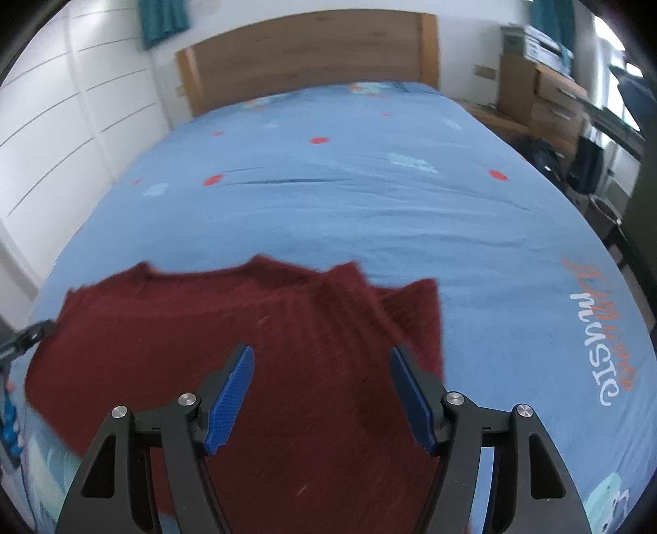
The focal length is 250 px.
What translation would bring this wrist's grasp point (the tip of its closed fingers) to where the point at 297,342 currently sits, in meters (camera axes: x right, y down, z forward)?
(-0.019, 0.006, 0.039)

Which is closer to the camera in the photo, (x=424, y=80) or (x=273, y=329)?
(x=273, y=329)

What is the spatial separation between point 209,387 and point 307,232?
0.24m

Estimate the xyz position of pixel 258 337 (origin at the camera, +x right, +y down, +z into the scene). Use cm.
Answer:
(-4.7, 4.1, 17.4)

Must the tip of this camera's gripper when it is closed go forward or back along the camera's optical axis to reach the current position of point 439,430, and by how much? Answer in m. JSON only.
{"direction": "back", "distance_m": 0.067}

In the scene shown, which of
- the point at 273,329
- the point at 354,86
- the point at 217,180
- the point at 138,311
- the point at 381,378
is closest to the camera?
the point at 381,378

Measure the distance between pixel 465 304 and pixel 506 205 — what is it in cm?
22.4

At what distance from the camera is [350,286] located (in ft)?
0.61

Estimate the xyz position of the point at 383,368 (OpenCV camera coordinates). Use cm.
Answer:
(3.6, 5.4, 14.8)

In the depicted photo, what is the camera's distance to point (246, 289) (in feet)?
0.74

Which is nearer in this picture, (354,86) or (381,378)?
(381,378)

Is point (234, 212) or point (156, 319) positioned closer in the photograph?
point (156, 319)

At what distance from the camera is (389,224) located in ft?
0.97

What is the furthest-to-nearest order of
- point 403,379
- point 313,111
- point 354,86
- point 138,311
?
point 354,86 → point 313,111 → point 138,311 → point 403,379

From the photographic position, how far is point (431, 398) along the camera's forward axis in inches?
2.90

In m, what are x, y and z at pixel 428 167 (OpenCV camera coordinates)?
(0.181, -0.197, 0.389)

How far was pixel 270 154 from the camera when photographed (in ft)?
1.58

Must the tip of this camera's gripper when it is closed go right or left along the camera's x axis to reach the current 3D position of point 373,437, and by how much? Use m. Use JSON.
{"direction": "right", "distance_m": 0.027}

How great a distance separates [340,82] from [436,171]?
119.6cm

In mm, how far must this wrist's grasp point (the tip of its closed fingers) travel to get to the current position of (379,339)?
44

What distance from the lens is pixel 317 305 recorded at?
0.598ft

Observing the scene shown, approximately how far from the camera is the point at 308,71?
1082 mm

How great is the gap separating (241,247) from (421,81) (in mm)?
1496

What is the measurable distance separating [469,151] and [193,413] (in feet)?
2.02

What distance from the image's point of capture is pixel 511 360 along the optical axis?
0.547ft

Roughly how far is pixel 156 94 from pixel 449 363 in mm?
2069

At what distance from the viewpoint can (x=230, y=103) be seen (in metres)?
1.22
